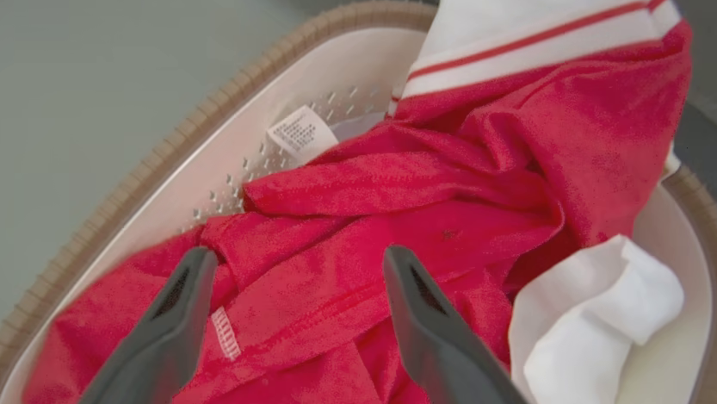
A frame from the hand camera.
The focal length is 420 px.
I need the depth offset of the white care label at <300, 132> relative to the spot at pixel <707, 383>, please.
Options: 4.6 centimeters | 3.2 centimeters | 2.3 centimeters | 6.6 centimeters
6.6 centimeters
I need the depth offset of the spot at pixel <226, 137> relative to the spot at pixel <241, 372>, please.
Options: 8.3 centimeters | 3.9 centimeters | 17.6 centimeters
3.9 centimeters
I need the depth offset of the spot at pixel <570, 302> relative to the spot at pixel <30, 317>, please.
Options: 3.5 centimeters | 2.5 centimeters | 1.7 centimeters | 1.2 centimeters
3.5 centimeters
Can you measure the white care label at <300, 132> to the spot at pixel <646, 392>?
Options: 20.7 centimeters | 11.8 centimeters
20.7 centimeters
How far off is the spot at pixel <248, 380> from the spot at pixel <241, 372>?
0.5 centimeters
The spot at pixel <248, 380> is how far from the camera?
Options: 17.2 centimeters | 11.3 centimeters
17.2 centimeters
